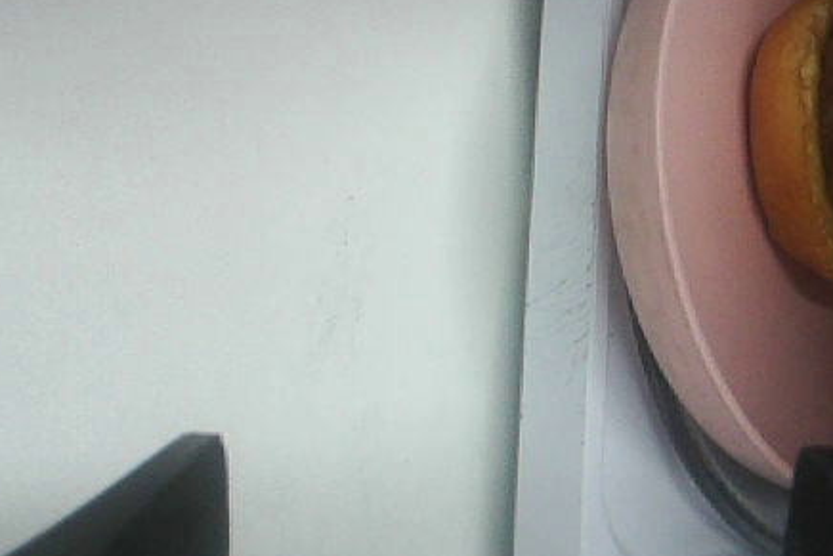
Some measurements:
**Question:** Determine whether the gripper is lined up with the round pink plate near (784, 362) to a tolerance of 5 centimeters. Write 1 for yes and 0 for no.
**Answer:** 0

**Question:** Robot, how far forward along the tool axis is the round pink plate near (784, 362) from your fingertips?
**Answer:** ~0.182 meters

